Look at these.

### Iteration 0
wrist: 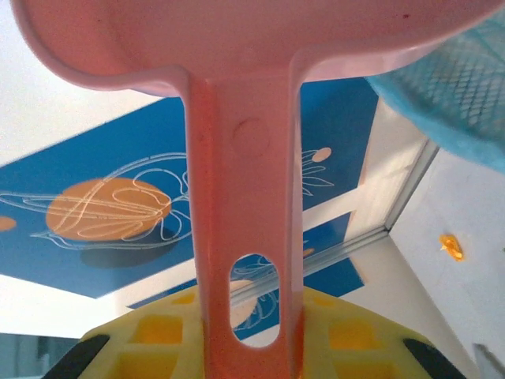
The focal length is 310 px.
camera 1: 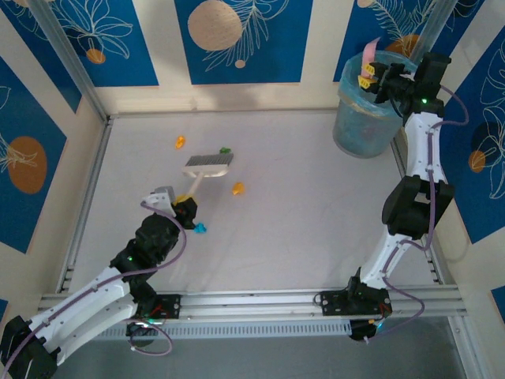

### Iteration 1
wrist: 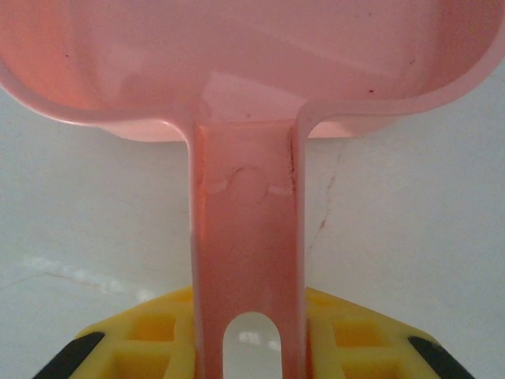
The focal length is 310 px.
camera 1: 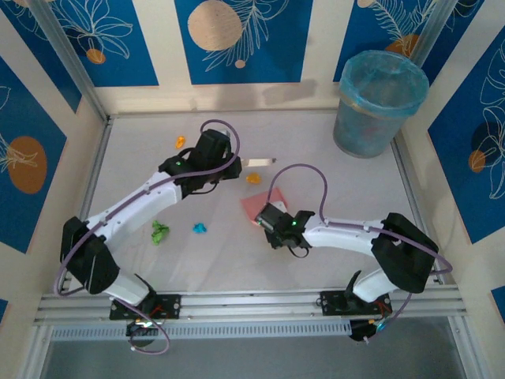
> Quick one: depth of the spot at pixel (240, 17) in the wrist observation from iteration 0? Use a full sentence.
The spot at pixel (240, 17) in the wrist observation from iteration 0 lies at roughly 107 mm from the camera.
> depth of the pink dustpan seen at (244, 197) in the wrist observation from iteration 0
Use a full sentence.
The distance from the camera to the pink dustpan seen at (244, 197) in the wrist observation from iteration 0 is 74 mm.
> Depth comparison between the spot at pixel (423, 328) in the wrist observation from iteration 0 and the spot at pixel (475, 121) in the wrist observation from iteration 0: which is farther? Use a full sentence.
Measured from the camera, the farther of the spot at pixel (423, 328) in the wrist observation from iteration 0 and the spot at pixel (475, 121) in the wrist observation from iteration 0 is the spot at pixel (423, 328) in the wrist observation from iteration 0.
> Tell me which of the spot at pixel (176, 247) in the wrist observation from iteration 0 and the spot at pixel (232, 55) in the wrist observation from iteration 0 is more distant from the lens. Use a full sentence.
Of the spot at pixel (176, 247) in the wrist observation from iteration 0 and the spot at pixel (232, 55) in the wrist observation from iteration 0, the one with the larger depth is the spot at pixel (176, 247) in the wrist observation from iteration 0.
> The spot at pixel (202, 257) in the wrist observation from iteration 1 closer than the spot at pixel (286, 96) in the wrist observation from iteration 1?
yep
